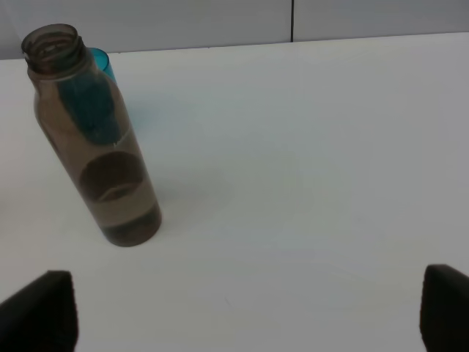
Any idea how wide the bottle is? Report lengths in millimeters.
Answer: 58 mm
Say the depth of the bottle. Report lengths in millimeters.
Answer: 327 mm
